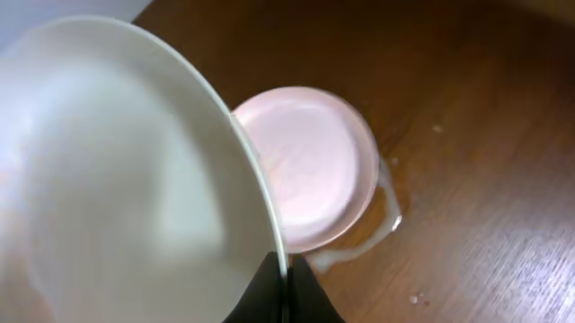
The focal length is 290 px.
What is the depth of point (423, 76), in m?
0.349
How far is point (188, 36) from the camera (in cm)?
42.1
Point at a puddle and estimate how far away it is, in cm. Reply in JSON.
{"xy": [377, 235], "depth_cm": 30.3}
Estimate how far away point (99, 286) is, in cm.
13.0
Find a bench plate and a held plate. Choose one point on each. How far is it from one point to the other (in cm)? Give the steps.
Bench plate: at (310, 166), depth ~ 33.1 cm
Held plate: at (118, 180), depth ~ 12.0 cm
Gap in the image plane ~ 9.8 cm
Depth gap = 33.1 - 12.0 = 21.1 cm
Straight-line distance = sqrt(gap in the image plane**2 + depth gap**2) = sqrt(9.8**2 + 21.1**2) = 23.3 cm
